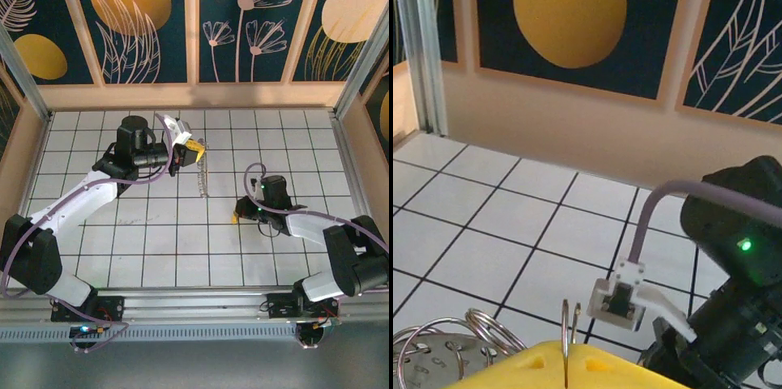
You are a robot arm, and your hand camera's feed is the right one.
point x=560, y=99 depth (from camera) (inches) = 28.3
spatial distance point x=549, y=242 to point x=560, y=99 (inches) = 11.2
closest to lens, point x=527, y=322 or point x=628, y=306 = point x=628, y=306
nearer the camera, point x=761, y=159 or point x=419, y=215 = point x=761, y=159
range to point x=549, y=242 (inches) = 21.4
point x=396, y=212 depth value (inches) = 21.8
